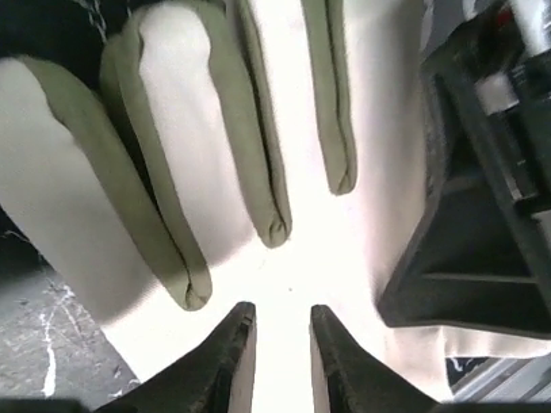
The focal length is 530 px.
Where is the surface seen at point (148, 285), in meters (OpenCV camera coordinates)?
(-0.039, 0.024, 0.161)

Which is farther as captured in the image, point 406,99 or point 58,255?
point 406,99

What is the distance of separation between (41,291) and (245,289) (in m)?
0.069

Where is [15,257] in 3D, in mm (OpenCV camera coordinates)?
(-80, 16, 162)

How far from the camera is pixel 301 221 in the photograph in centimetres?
19.8

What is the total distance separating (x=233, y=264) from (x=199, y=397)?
0.102 m

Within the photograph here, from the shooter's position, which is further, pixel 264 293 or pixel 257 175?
pixel 264 293

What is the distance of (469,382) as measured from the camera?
288 mm

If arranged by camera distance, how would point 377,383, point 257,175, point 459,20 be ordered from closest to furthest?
1. point 377,383
2. point 257,175
3. point 459,20

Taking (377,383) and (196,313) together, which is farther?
(196,313)

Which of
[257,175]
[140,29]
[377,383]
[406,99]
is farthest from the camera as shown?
[406,99]

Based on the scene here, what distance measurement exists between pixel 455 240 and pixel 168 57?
0.371ft

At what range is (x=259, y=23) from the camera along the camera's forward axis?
0.155 metres

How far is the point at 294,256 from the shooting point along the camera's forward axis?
20.3cm

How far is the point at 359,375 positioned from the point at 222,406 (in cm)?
2.4

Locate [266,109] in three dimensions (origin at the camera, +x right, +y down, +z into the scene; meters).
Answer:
(-0.003, -0.030, 0.168)

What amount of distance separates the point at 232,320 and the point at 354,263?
0.101m

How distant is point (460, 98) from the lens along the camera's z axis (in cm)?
14.6

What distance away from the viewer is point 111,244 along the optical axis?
6.00 inches

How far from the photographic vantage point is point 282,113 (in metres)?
0.173

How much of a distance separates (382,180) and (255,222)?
5.7 cm

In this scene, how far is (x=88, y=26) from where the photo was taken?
6.30 inches

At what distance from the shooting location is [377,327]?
23.4cm
